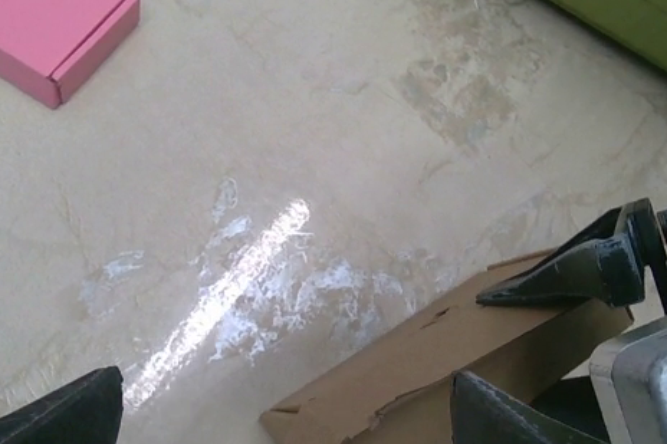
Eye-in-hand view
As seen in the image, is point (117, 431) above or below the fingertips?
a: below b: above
a
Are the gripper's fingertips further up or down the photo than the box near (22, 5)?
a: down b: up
a
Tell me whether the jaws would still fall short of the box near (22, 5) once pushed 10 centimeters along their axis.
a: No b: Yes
b
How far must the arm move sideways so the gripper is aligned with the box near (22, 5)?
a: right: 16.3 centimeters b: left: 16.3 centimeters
b
